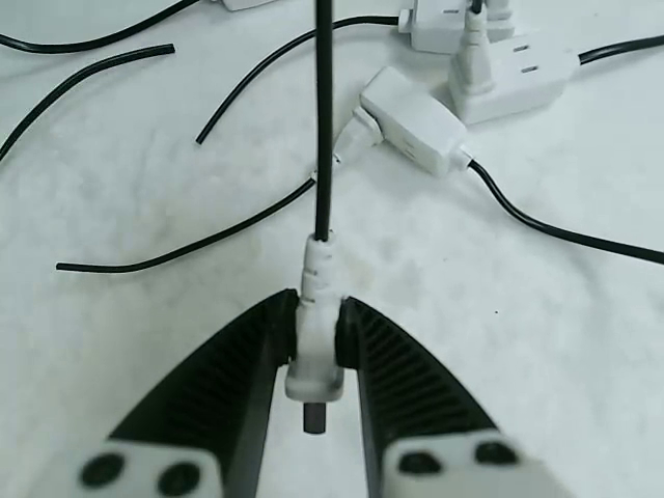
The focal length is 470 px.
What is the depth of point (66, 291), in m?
0.234
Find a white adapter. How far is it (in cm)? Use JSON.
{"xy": [416, 123], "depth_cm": 19.8}
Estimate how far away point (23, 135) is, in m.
0.273
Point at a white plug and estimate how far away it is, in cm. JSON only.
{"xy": [517, 75], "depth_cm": 20.7}
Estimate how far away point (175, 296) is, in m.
0.223
